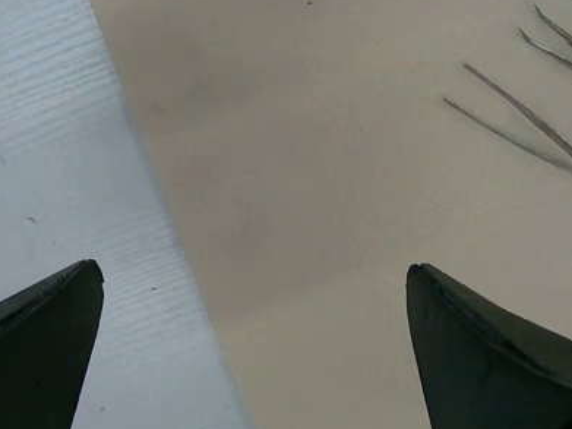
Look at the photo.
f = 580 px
(1) Taking the spot at pixel x=427, y=316 as the reference, how far behind it is the spot at pixel x=520, y=44 in depth in inches? Round it.
Solution: 7
(2) Distance of the spot at pixel x=563, y=160 from the lens in inches? Round it.
Solution: 13
(3) Range to the spot at pixel x=10, y=306 in inches? Round it.
Solution: 4
